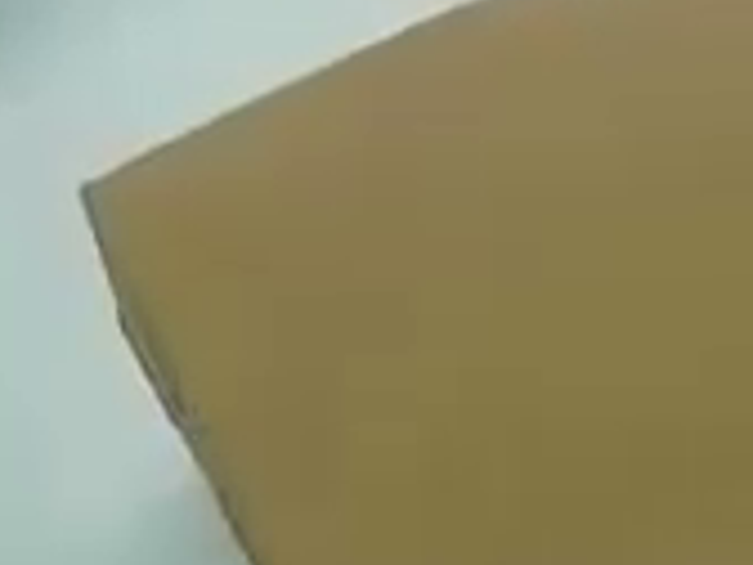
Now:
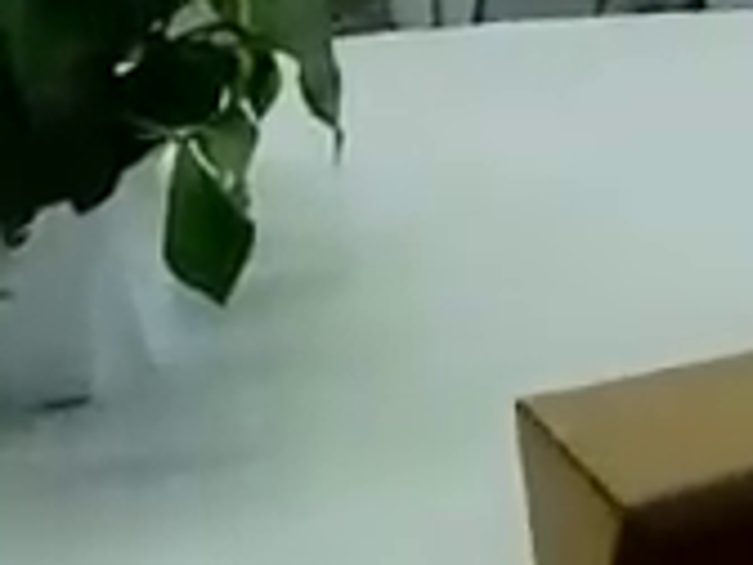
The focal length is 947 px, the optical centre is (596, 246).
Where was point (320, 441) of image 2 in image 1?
[0, 55]
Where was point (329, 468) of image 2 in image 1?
[3, 72]
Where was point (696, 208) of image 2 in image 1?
out of view
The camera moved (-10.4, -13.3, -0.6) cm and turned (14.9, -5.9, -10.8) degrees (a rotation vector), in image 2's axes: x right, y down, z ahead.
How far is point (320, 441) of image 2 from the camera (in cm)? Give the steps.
Match in image 1: (0, 55)
Lens distortion: too large to triangulate
Estimated depth ~ 45.0 cm
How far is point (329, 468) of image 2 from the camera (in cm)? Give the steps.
Match in image 1: (3, 72)
Lens distortion: too large to triangulate
Estimated depth ~ 43.5 cm
